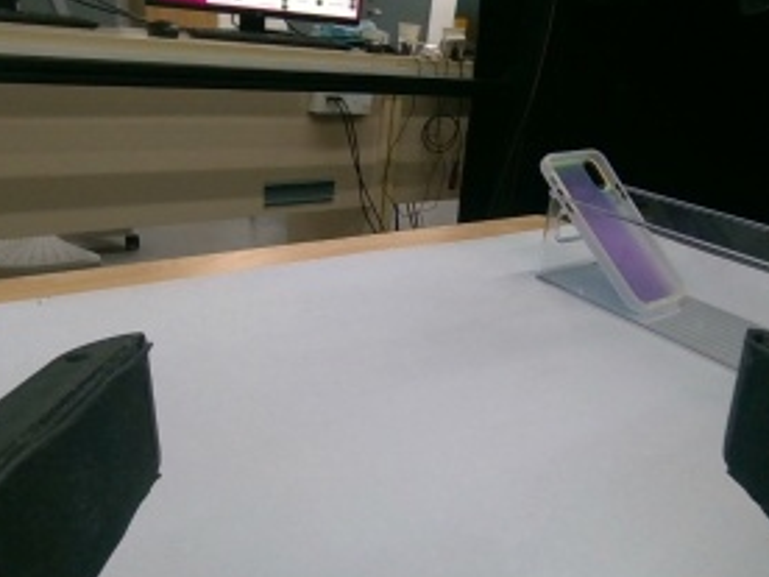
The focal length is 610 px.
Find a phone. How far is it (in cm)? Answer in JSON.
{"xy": [592, 196], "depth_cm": 48.1}
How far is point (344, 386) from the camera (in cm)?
32.5
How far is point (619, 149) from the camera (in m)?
1.222
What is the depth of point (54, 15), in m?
1.396
